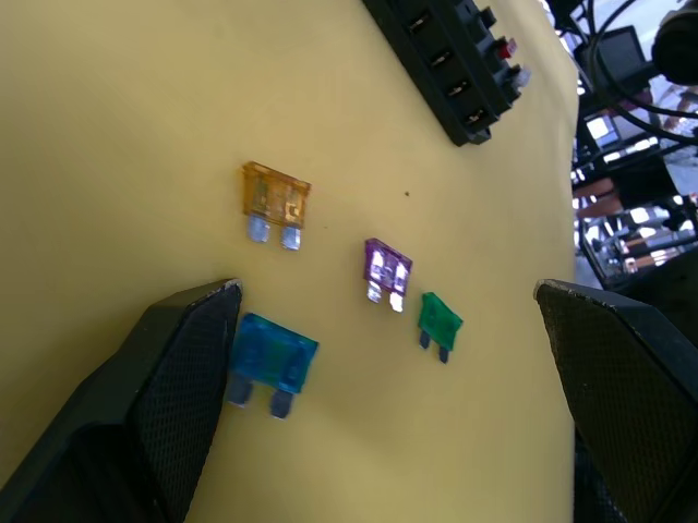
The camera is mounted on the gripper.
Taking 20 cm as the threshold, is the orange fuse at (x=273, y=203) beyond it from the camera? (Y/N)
N.
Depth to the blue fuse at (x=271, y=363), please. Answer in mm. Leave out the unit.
96
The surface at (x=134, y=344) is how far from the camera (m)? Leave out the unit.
0.064
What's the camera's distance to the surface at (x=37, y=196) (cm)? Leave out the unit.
7.4
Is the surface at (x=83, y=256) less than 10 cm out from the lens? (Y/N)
Y.
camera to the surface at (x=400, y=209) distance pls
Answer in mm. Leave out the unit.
153
